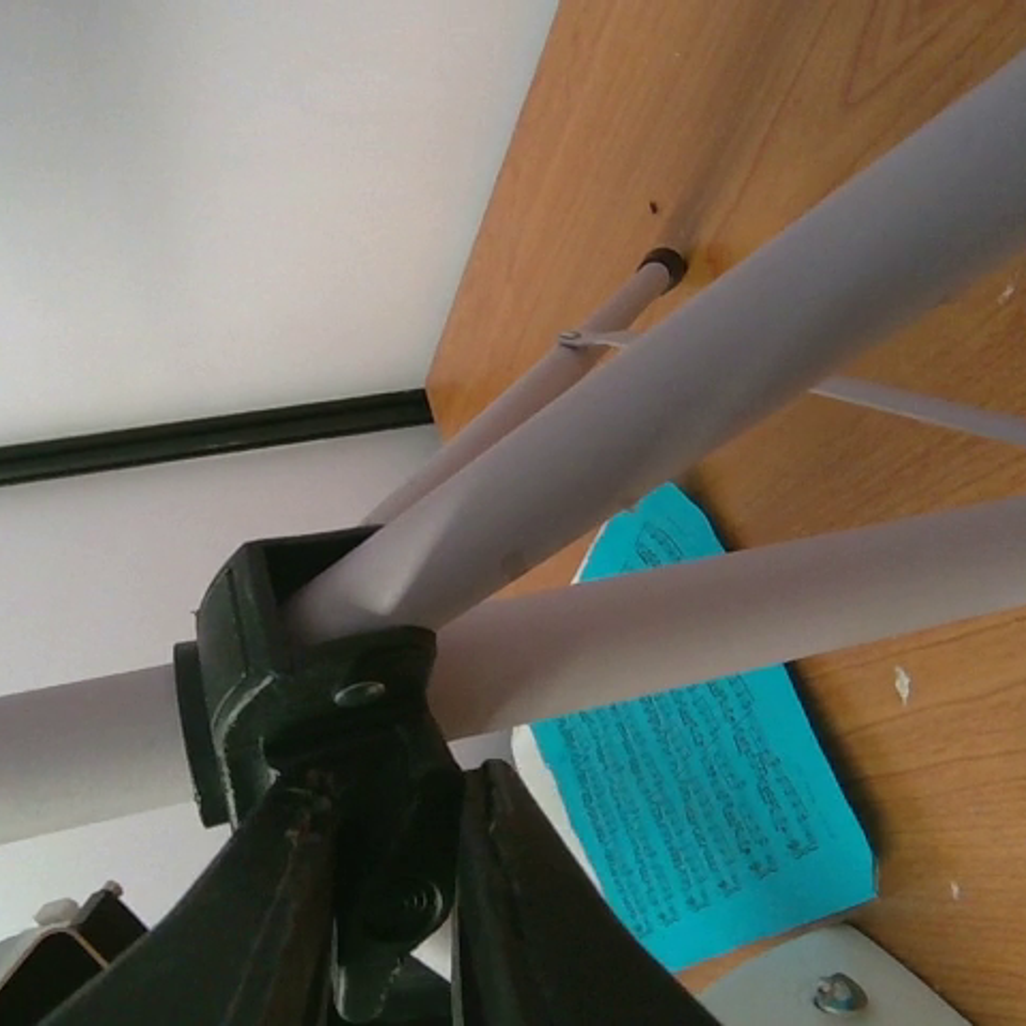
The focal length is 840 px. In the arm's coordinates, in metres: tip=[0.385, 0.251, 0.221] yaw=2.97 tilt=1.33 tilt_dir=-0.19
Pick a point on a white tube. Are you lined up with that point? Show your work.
White tube: pixel (969, 191)
Spot straight below the gripper: (403, 793)
Offset right in the picture ≈ 0.009 m
Offset up in the picture ≈ 0.065 m
Picture right, in the arm's axes = (cos(yaw), sin(yaw)) = (cos(2.97), sin(2.97)) = (-0.985, 0.171)
Picture up, in the arm's axes = (-sin(yaw), cos(yaw)) = (-0.171, -0.985)
Move = offset right × picture right + offset up × picture up = 0.009 × (-0.985, 0.171) + 0.065 × (-0.171, -0.985) = (-0.020, -0.062) m
Target = tip + move = (0.385, 0.251) + (-0.020, -0.062) = (0.365, 0.189) m
Distance to move = √((-0.020)² + (-0.062)²) = 0.065 m
Lined up (within 0.02 m)? 0.065 ≥ 0.02, so no
